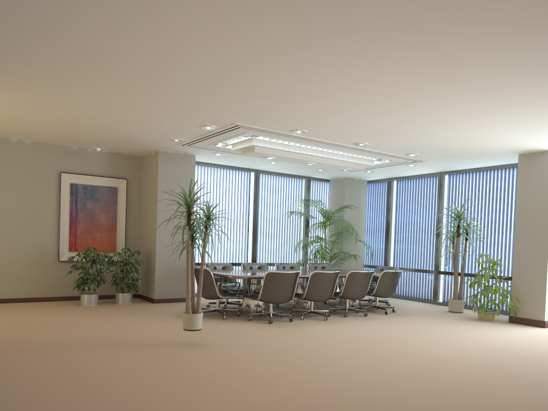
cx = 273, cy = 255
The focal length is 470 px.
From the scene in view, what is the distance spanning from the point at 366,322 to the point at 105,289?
539 centimetres

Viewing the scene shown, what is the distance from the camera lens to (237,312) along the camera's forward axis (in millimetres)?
8175

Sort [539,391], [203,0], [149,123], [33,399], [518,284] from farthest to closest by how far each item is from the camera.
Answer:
1. [518,284]
2. [149,123]
3. [539,391]
4. [33,399]
5. [203,0]

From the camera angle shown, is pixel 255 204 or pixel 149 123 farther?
pixel 255 204

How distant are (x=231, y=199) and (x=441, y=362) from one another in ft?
23.0

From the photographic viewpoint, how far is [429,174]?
36.3 feet

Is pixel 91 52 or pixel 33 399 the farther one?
pixel 91 52

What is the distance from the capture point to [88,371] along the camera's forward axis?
4.55 m

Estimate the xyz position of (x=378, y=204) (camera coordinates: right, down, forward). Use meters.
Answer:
(2.77, -1.35, 12.50)

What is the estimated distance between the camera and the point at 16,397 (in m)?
3.76

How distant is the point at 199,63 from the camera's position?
4652mm

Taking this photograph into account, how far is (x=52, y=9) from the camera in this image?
3.64 meters

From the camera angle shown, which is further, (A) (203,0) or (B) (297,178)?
(B) (297,178)

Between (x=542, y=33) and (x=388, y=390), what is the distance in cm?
323

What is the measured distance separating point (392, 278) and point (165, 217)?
4612 mm

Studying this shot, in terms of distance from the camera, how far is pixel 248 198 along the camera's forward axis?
11430mm

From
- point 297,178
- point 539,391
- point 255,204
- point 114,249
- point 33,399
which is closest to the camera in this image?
point 33,399

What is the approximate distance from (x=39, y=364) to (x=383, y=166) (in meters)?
7.86

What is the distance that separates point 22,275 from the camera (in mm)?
8879

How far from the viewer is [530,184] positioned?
8325mm

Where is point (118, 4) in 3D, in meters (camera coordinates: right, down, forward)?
(-1.16, -1.87, 3.52)

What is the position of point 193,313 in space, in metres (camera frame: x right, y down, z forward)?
(-1.00, 0.72, 5.86)

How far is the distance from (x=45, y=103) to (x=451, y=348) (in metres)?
6.26
